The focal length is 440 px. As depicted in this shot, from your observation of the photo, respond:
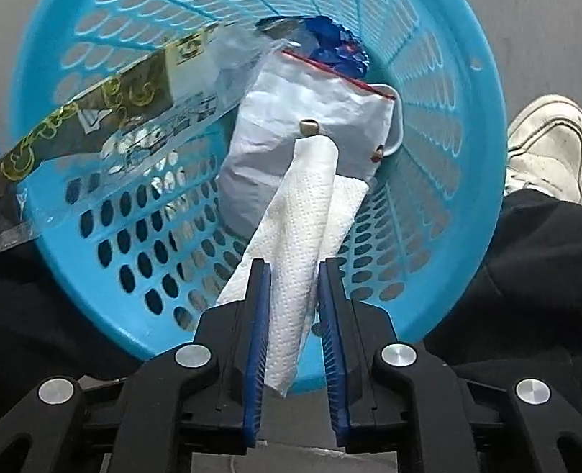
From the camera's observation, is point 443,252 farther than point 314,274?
Yes

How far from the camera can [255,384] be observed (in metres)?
0.079

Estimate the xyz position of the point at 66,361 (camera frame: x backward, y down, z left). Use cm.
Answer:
(-26.4, 9.0, 14.9)

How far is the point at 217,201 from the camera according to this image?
1.241 feet

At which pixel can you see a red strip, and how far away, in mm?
(332,71), 293 mm

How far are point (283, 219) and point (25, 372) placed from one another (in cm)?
20.9

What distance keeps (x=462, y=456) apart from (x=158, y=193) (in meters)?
0.303

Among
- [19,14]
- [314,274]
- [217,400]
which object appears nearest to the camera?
[217,400]

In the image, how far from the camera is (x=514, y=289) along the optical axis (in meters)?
0.219

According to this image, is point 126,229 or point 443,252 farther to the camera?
point 126,229

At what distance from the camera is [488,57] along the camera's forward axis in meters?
0.135

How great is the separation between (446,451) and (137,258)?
0.251 meters

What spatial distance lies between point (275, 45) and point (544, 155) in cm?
24.4

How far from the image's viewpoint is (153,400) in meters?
0.069

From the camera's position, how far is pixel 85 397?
72mm

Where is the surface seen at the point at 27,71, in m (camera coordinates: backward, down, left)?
(-0.204, -0.087, 0.149)

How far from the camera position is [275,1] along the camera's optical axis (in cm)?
29.1

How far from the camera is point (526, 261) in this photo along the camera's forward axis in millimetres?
225
